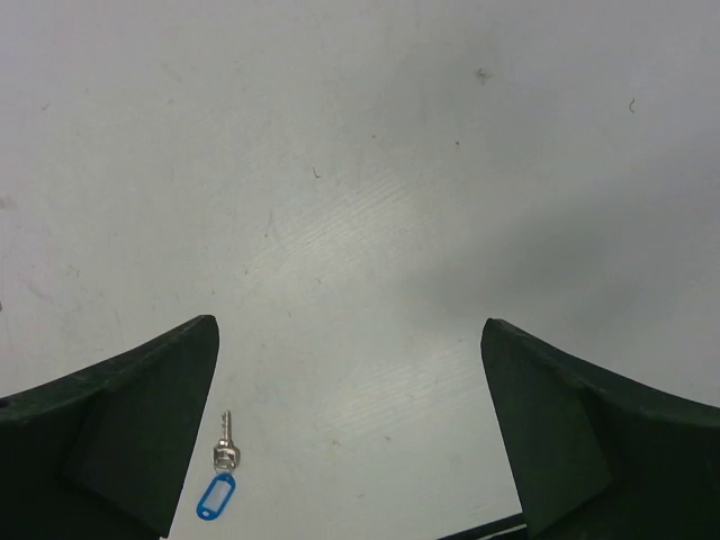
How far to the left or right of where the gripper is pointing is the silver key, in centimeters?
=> left: 12 centimeters
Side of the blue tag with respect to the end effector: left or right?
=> left
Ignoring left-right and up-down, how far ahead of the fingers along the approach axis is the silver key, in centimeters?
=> approx. 5 centimeters
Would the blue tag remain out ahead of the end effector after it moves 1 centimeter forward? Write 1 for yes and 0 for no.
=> 1
